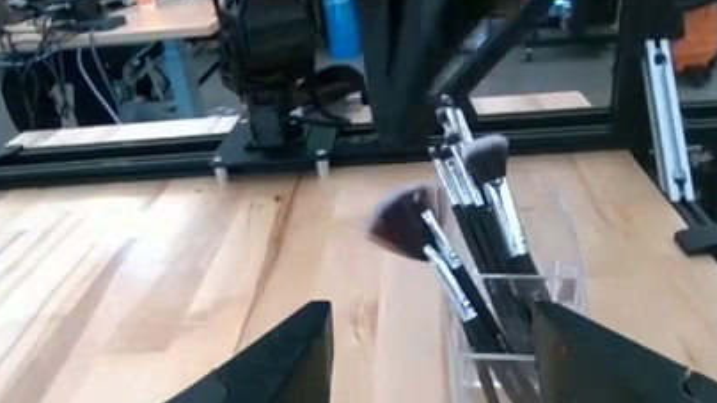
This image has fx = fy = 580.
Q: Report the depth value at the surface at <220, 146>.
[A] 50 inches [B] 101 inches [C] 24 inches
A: C
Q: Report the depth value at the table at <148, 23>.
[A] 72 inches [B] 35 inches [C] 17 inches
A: A
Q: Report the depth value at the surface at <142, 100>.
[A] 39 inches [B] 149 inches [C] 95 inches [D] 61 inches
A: C
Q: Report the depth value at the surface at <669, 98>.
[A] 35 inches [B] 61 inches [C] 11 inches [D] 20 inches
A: D
